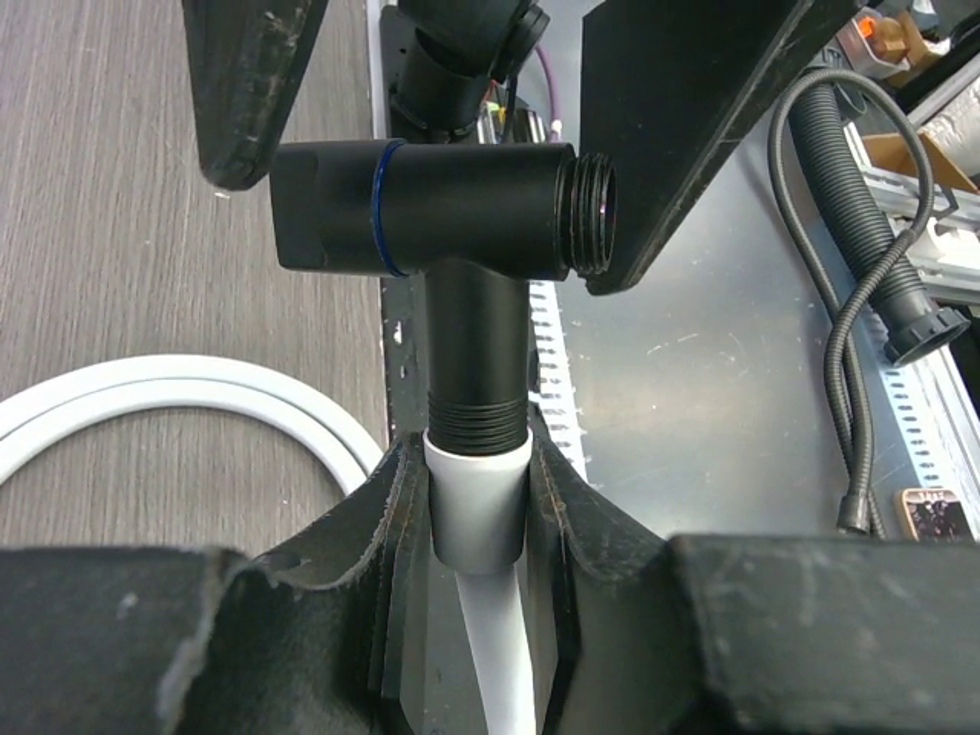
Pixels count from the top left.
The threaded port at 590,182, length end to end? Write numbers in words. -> two centimetres
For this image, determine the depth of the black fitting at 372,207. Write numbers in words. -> ten centimetres
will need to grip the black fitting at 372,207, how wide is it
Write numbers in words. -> two centimetres
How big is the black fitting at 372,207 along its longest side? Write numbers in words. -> six centimetres
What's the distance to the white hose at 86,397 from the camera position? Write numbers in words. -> twenty-nine centimetres
